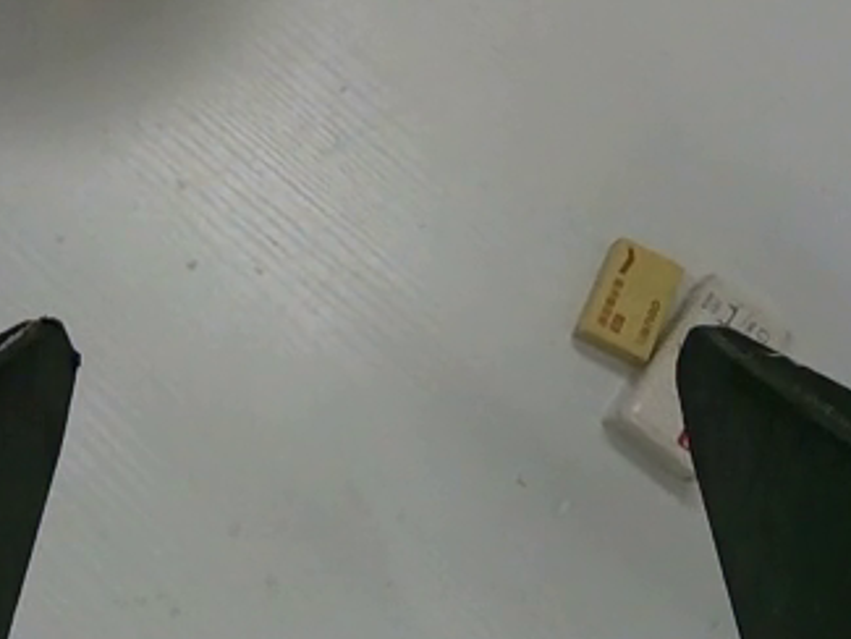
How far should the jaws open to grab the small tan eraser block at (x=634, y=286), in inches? about 0.9 inches
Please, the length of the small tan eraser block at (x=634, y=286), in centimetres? about 3.4 centimetres
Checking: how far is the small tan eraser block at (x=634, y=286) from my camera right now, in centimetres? about 30.7 centimetres
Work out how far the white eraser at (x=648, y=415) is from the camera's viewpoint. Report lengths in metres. about 0.293 metres
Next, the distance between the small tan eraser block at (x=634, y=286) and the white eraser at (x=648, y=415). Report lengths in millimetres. about 38 millimetres
